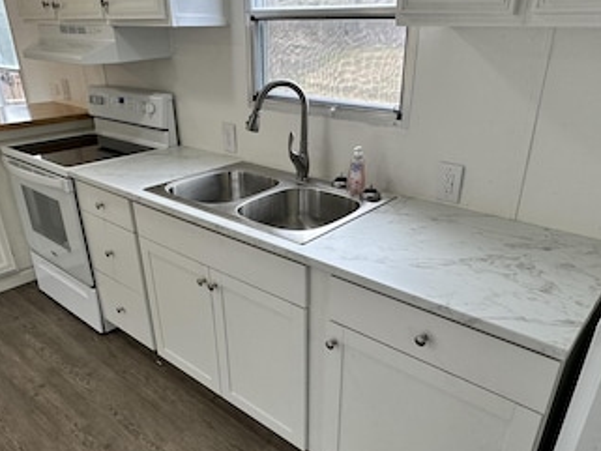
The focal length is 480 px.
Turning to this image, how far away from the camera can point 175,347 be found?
2.01 meters

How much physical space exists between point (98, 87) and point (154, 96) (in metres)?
0.53

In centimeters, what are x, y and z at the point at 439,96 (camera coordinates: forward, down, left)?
(161, -41, -45)

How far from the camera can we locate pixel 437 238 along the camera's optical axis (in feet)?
4.64

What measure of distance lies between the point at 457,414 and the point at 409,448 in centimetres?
22

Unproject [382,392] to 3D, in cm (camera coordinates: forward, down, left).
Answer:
(129, 47, -23)

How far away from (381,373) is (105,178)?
1.40 m

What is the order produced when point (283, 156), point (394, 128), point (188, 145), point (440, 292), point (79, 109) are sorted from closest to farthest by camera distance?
point (440, 292)
point (394, 128)
point (283, 156)
point (188, 145)
point (79, 109)

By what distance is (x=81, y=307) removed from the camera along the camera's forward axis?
8.11ft

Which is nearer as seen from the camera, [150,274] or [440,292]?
[440,292]

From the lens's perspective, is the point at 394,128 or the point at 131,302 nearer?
the point at 394,128

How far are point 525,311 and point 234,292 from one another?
912mm

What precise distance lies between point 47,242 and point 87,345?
0.62 metres

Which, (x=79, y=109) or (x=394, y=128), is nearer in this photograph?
(x=394, y=128)

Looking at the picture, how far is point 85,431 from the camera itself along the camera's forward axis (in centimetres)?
183

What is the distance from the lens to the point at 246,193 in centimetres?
211

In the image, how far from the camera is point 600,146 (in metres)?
1.36

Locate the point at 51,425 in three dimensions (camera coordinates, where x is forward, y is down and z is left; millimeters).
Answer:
(1854, 828, 1024)

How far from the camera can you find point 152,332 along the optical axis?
2.10 metres

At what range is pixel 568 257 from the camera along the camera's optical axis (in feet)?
4.31

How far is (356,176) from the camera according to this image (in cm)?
172

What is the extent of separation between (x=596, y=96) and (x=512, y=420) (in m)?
0.89

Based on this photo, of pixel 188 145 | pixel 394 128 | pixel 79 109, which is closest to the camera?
pixel 394 128
